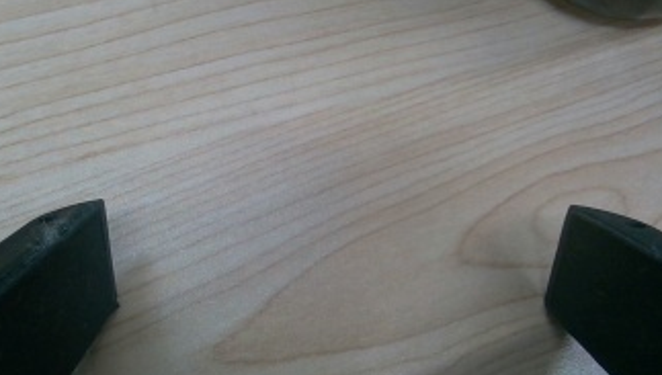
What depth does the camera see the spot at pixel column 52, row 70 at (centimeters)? 11.4 centimeters or so.
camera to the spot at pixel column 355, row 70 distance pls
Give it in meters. Roughly 0.123 meters from the viewpoint.
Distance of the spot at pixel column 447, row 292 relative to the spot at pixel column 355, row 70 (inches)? Close to 2.5 inches.
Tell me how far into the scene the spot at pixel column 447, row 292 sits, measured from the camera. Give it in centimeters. It's roughly 9.8 centimeters from the lens.
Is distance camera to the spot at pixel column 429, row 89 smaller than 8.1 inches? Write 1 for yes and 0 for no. 1
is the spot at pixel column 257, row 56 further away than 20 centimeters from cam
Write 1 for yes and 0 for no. 0
